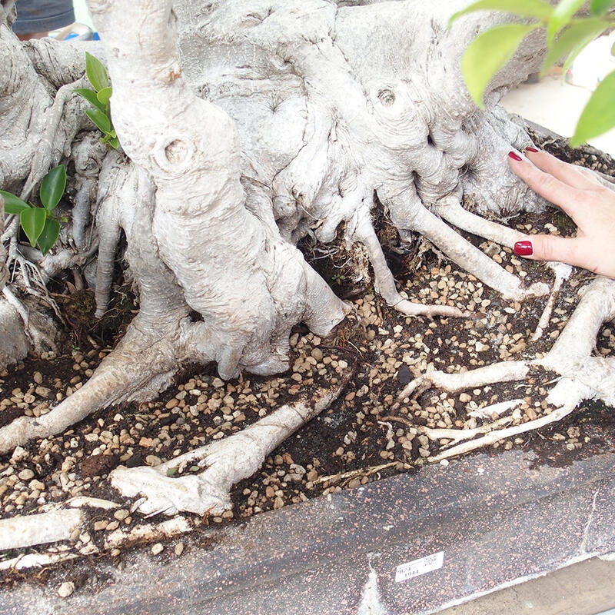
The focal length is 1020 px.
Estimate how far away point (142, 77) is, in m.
0.914
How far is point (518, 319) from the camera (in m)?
1.184
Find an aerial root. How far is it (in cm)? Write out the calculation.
Location: (217, 463)
Edge pixels: (139, 504), (349, 377)
Size in pixels = sqrt((349 - 139)^2 + (504 - 377)^2) = 245 px
True size: about 24.3 cm
Distance from the camera = focal length * true size / size in pixels = 1020 * 24.3 / 245 = 101.2 cm
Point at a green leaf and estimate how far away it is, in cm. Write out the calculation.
Location: (490, 56)
Edge pixels: (467, 86), (516, 24)
Size in pixels = sqrt((516 - 467)^2 + (86 - 24)^2) = 79 px
True size: about 4.5 cm
Distance from the camera = focal length * true size / size in pixels = 1020 * 4.5 / 79 = 58.1 cm
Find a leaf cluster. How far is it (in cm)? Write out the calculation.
Location: (99, 99)
Edge pixels: (88, 51), (110, 147)
Size in pixels = sqrt((110 - 88)^2 + (147 - 51)^2) = 98 px
True size: about 10.1 cm
Distance from the camera = focal length * true size / size in pixels = 1020 * 10.1 / 98 = 105.1 cm
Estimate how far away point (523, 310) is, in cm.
118.7
